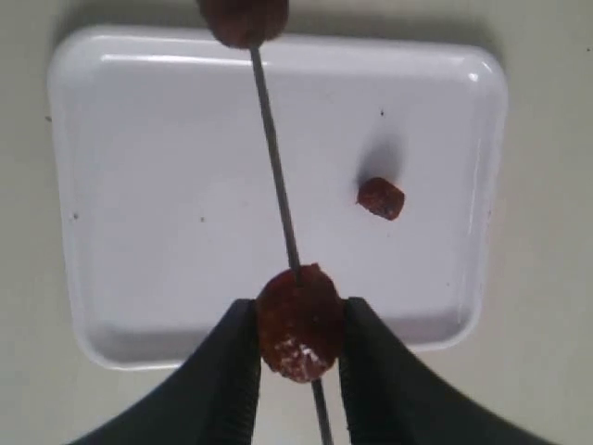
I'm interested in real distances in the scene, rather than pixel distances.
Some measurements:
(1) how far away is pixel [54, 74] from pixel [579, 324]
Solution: Roughly 386 mm.
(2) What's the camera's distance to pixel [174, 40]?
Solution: It's roughly 245 mm from the lens.
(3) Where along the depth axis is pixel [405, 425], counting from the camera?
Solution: About 64 mm.
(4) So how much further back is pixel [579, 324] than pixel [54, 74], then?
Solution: Roughly 105 mm farther from the camera.
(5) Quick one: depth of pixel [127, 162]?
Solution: It's roughly 260 mm from the lens.
